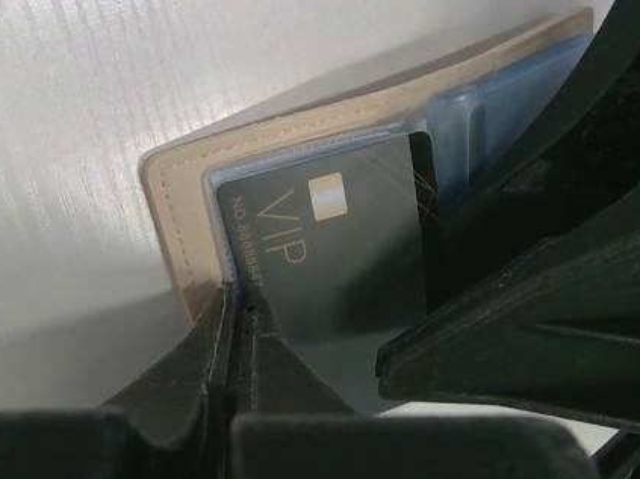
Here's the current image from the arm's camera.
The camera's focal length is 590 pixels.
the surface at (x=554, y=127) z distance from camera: 15.2 centimeters
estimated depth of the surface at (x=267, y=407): 7.9 centimeters
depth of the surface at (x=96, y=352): 13.4 centimeters
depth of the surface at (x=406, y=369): 13.9 centimeters
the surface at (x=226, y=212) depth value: 14.0 centimeters
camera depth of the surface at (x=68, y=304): 12.7 centimeters
